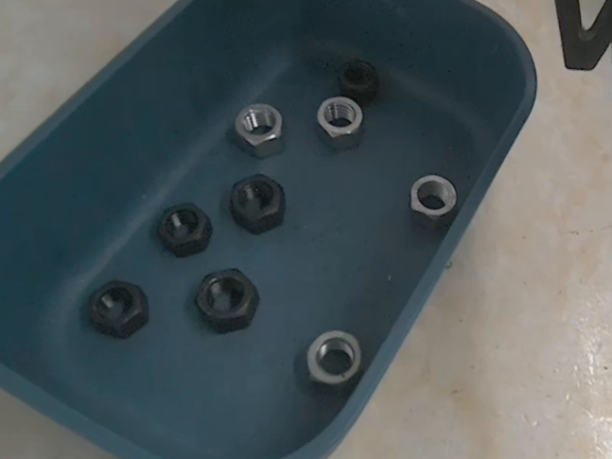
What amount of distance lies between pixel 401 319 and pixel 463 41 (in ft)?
0.54

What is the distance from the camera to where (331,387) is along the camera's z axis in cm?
28.4

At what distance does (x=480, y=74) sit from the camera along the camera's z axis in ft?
1.08

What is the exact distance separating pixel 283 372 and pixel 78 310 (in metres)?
0.09

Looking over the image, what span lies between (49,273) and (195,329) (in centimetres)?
6.3

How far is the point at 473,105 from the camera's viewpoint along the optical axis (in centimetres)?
34.6

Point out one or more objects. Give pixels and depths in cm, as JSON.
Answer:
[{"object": "storage box", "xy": [189, 414], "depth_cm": 29.0}]

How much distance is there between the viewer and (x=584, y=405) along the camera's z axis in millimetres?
271

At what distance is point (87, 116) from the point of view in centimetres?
29.8

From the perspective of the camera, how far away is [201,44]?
1.110 feet

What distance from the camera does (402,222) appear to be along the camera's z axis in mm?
325

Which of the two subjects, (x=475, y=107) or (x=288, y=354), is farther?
(x=475, y=107)

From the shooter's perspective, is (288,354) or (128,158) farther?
(128,158)

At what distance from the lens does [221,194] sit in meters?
0.34

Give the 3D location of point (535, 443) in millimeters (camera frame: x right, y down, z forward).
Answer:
(103, 90, 266)

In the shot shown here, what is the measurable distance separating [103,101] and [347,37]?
0.14 metres

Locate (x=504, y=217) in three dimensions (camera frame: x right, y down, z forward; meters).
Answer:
(0.107, -0.006, 0.323)
